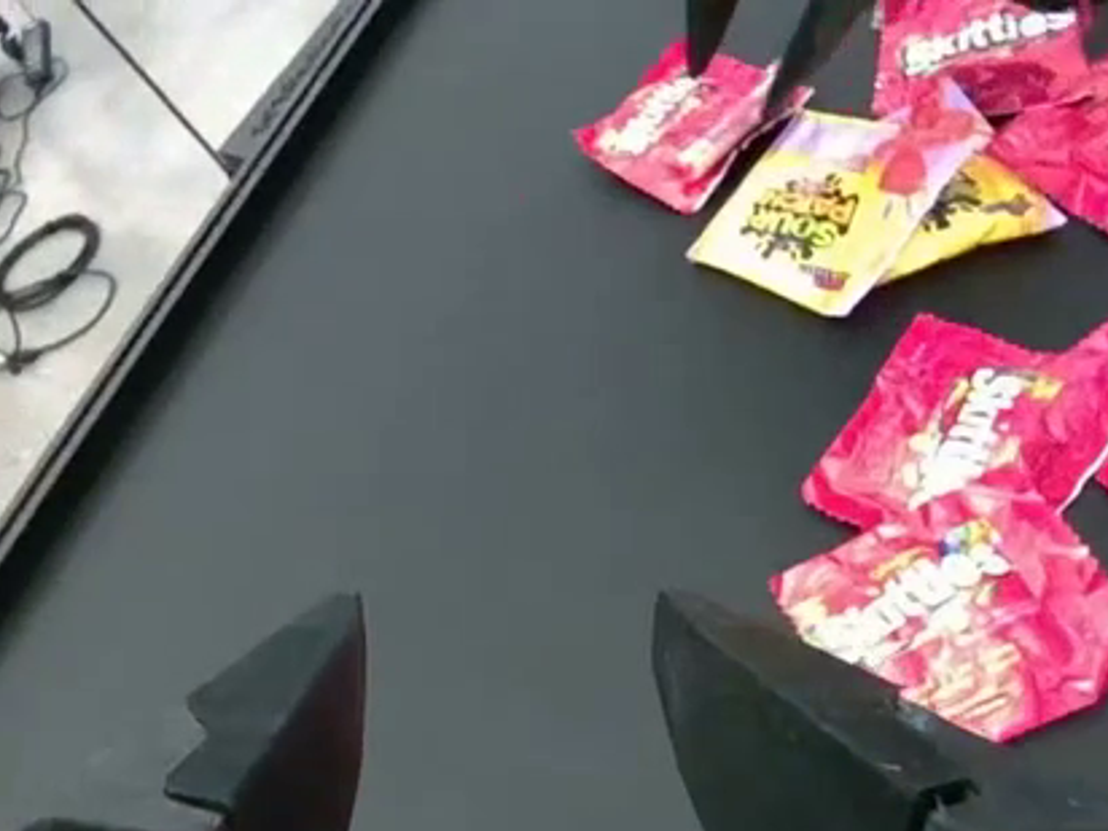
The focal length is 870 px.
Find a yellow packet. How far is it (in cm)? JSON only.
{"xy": [993, 211], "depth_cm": 31.3}
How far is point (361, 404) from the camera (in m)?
0.393
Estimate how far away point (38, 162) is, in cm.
238.1
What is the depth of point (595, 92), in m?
0.430
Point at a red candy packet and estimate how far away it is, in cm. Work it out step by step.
Position in the image: (964, 601)
Opposite edges: (910, 515), (1018, 732)
Apparent span = √((1018 - 910)² + (732 - 515)²) = 242 px
Real span ≈ 6.9 cm
Depth = focal length · real span / apparent span = 870 · 6.9 / 242 = 24.8 cm
